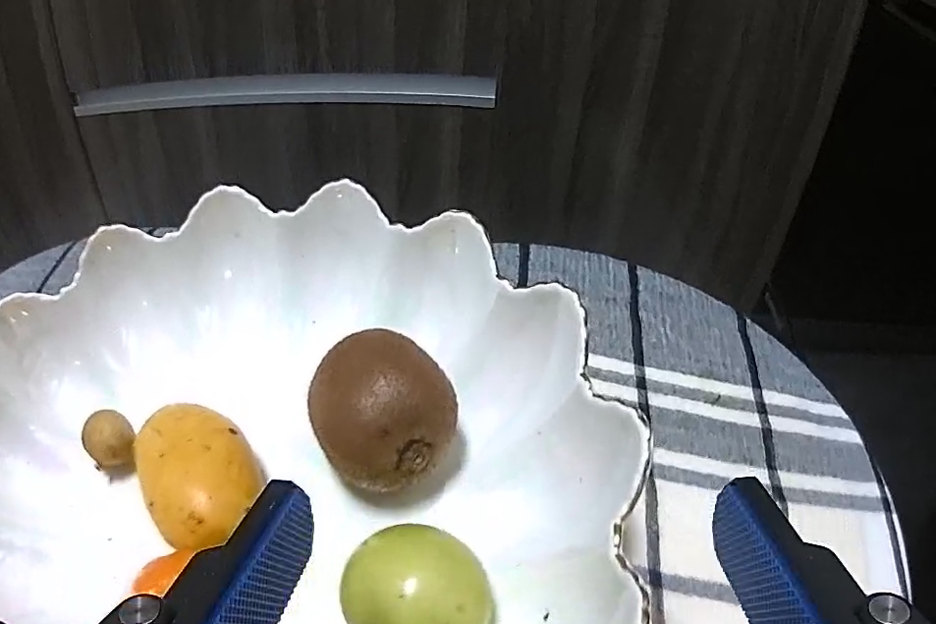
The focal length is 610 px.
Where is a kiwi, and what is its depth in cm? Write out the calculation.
Position in the image: (380, 405)
Edges: (338, 343), (424, 472)
Size in the image = √((424 - 338)² + (472 - 343)²) = 155 px
Actual size ≈ 5.8 cm
Distance = focal length × actual size / size in the image = 610 × 5.8 / 155 = 22.8 cm
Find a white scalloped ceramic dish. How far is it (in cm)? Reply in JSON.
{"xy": [221, 312], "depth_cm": 27.1}
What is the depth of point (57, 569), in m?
0.18
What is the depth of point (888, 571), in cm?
22.0
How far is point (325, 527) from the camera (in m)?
0.22
